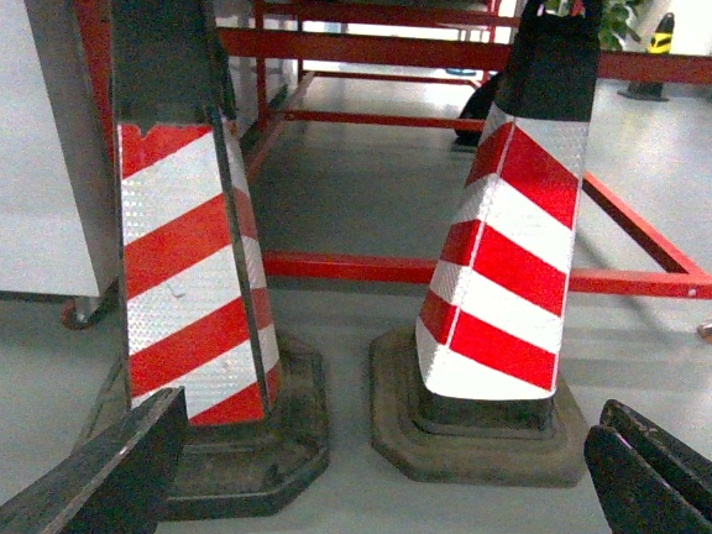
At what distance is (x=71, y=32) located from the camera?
2.765ft

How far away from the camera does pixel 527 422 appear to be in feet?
2.598

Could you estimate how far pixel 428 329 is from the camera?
32.44 inches

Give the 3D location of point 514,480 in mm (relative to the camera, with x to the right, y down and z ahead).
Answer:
(243, 328, 744)

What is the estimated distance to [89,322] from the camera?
102.7 centimetres

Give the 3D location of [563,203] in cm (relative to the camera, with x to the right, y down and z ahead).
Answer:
(27.3, -8.4, 65.9)

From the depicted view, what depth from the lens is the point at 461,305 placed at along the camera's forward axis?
715mm

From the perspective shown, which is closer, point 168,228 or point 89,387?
point 168,228

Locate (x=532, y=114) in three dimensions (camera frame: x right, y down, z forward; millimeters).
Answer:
(216, -188, 617)

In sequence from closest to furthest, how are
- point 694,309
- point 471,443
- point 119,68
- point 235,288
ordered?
point 119,68 < point 235,288 < point 471,443 < point 694,309

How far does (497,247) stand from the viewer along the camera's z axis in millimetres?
679

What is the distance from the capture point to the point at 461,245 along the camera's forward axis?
72.4 centimetres

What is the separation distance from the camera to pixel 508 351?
738mm

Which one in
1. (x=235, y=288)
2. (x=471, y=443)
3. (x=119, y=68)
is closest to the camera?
(x=119, y=68)

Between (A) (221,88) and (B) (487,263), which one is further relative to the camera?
(B) (487,263)

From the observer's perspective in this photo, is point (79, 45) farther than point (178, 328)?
Yes

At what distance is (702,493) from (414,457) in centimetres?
72.5

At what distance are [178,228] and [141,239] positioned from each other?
0.149 feet

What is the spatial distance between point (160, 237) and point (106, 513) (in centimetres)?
54.6

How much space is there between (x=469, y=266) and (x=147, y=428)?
2.102 ft

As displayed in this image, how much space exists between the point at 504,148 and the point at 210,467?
0.580 m

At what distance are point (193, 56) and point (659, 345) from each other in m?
1.089

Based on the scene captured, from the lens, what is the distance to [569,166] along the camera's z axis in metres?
0.641
